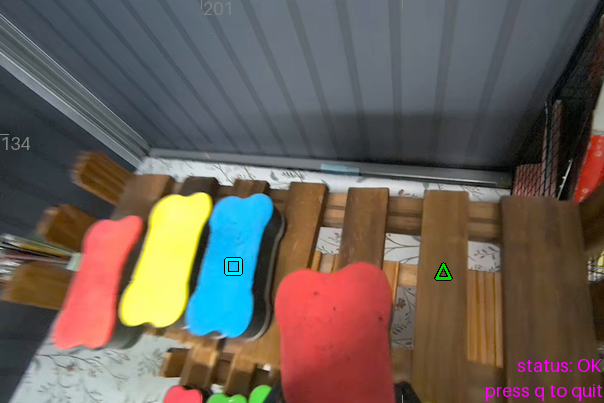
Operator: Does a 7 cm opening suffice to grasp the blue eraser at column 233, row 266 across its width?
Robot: yes
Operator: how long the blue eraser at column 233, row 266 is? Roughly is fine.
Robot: Around 7 cm long.
